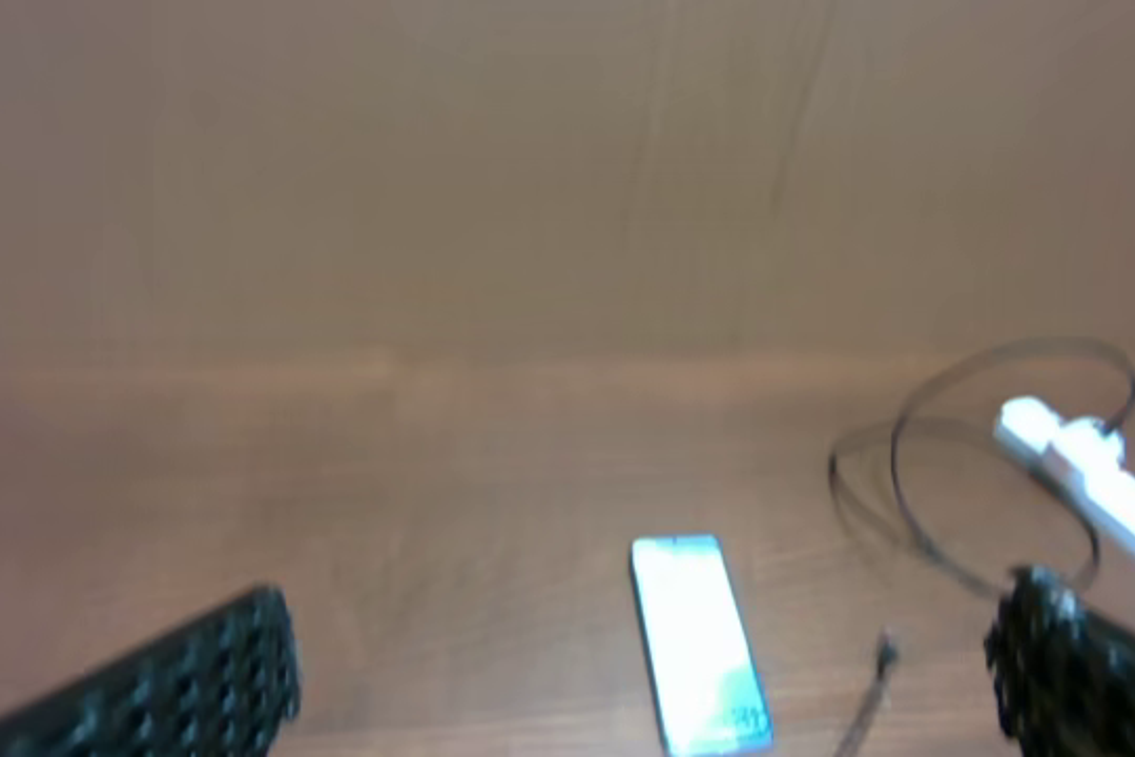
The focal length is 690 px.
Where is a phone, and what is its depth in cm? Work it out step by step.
Location: (703, 676)
Edges: (648, 654), (743, 635)
Size in pixels = sqrt((743 - 648)^2 + (654 - 635)^2) = 97 px
True size ≈ 7.2 cm
Distance from the camera = focal length * true size / size in pixels = 690 * 7.2 / 97 = 51.2 cm
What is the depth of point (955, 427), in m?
0.718
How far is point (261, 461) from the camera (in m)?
0.573
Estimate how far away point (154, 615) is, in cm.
46.6
